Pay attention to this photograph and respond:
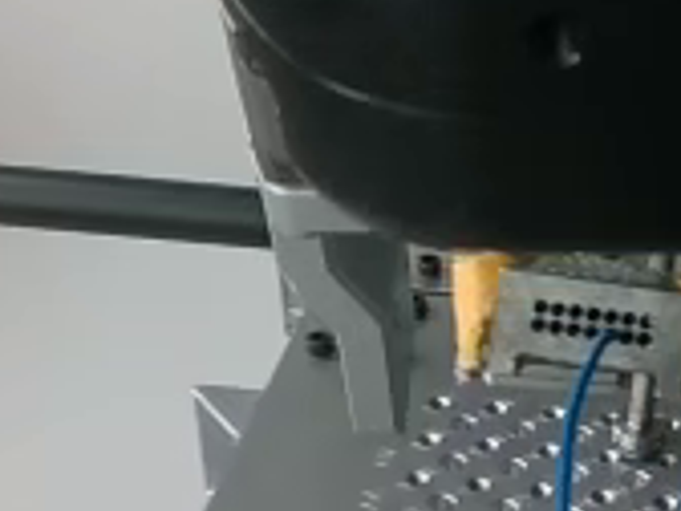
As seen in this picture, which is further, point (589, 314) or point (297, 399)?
point (297, 399)

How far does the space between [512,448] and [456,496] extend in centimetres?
2.9

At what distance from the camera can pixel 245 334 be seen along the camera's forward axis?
1707 millimetres

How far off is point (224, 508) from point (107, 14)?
1.53 metres

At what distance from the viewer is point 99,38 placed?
186.5 cm

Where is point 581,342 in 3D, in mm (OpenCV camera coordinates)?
(54, 20, 274)

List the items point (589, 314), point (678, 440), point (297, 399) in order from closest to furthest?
point (589, 314) < point (678, 440) < point (297, 399)

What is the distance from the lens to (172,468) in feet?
4.90

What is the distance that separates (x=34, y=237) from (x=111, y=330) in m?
0.28

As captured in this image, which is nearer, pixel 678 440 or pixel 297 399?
pixel 678 440

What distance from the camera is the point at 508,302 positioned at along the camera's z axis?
0.904ft

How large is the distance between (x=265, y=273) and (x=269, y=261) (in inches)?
1.33

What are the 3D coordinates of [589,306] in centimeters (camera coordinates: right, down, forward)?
(5.5, 1.1, 27.0)

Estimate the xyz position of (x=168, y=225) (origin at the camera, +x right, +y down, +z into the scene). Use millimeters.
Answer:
(-83, -14, 623)

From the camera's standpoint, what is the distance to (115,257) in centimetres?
188.0

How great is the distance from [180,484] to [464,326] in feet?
4.04

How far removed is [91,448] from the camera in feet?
5.03

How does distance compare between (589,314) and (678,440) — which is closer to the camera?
(589,314)

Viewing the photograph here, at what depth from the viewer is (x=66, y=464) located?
59.51 inches

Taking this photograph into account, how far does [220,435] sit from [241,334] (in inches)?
49.20

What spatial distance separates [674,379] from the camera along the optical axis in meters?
0.27

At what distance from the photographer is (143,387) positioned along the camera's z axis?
1626mm

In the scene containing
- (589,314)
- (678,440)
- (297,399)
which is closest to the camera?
(589,314)
